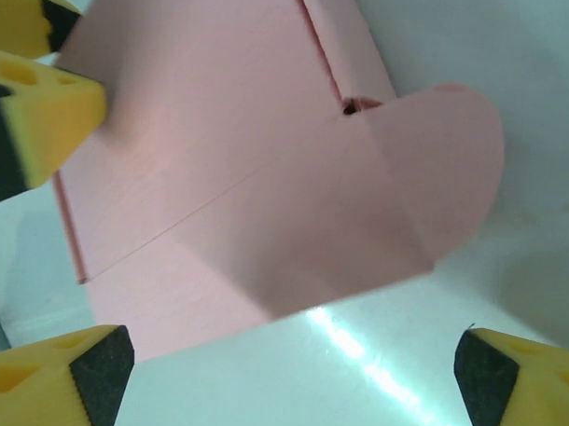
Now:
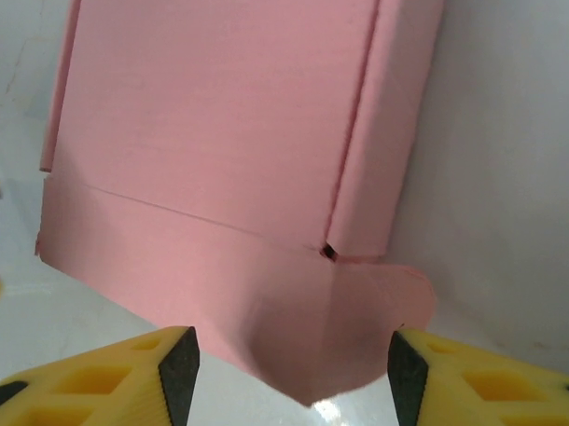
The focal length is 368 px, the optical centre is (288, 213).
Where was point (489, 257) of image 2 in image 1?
[504, 135]
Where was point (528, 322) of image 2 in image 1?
[557, 188]
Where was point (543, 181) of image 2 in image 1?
[546, 39]
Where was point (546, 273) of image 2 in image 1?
[567, 133]
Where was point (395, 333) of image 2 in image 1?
on the gripper
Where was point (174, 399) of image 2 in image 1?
on the gripper
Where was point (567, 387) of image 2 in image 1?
on the gripper
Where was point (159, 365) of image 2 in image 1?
on the gripper
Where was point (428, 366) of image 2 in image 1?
on the gripper
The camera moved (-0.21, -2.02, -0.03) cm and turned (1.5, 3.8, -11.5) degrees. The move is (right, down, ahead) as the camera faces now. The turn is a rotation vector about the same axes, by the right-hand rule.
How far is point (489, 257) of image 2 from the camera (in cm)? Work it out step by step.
Same point in image 1: (504, 135)
Lens distortion: small
Without the rotation = (504, 135) rotated by (-1.5, -3.8, 11.5) degrees = (481, 188)
Disparity in y = 188 - 257 = -69 px
Pixels from centre = 188 - 213 = -25 px
Depth = (focal length * move down - pixels from centre * move ahead) / disparity = (368 * (-2.02) - (-25) * (-0.03)) / (-69) = (-743.36 - 0.75) / (-69) = -744.11 / (-69) = 10.8 cm
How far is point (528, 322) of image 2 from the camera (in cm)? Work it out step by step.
Same point in image 1: (557, 188)
Lens distortion: small
Without the rotation = (557, 188) rotated by (-1.5, -3.8, 11.5) degrees = (520, 248)
Disparity in y = 248 - 322 = -74 px
Pixels from centre = 248 - 213 = 35 px
Depth = (focal length * move down - pixels from centre * move ahead) / disparity = (368 * (-2.02) - 35 * (-0.03)) / (-74) = (-743.36 - (-1.05)) / (-74) = -742.31 / (-74) = 10.0 cm
